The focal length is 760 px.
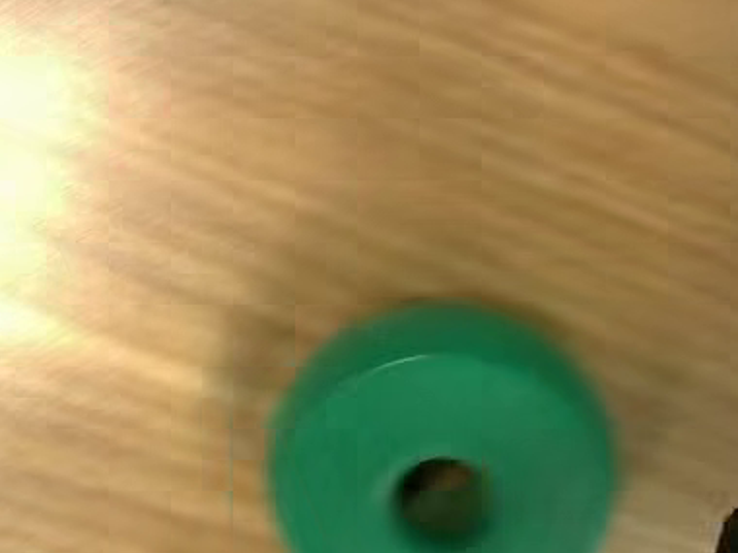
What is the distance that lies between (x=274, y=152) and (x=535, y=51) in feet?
0.15

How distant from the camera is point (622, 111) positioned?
0.403ft

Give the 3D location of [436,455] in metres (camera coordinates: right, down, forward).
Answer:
(0.010, 0.028, 0.117)

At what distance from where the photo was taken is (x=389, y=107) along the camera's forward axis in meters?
0.12

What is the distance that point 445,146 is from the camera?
12.4cm

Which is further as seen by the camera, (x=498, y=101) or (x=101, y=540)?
(x=101, y=540)

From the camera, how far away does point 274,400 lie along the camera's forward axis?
13.5 centimetres

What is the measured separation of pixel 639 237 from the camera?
12.7 centimetres

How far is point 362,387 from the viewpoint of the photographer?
0.377 feet

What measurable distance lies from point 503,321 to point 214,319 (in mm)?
50

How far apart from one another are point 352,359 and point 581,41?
62 millimetres

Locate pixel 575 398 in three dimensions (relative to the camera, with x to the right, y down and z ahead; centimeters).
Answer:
(3.2, 1.9, 11.8)

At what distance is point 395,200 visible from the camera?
0.416 feet

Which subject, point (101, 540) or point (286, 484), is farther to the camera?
point (101, 540)

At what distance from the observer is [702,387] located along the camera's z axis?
0.439 feet

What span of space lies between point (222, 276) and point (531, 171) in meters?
0.06
